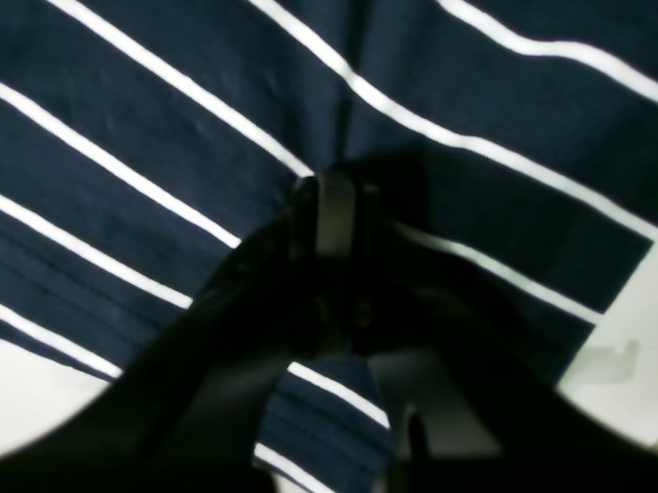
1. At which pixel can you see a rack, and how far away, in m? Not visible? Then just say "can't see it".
can't see it
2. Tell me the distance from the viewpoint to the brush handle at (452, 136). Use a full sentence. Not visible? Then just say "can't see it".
can't see it
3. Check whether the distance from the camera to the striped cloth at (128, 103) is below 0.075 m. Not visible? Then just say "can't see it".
No.
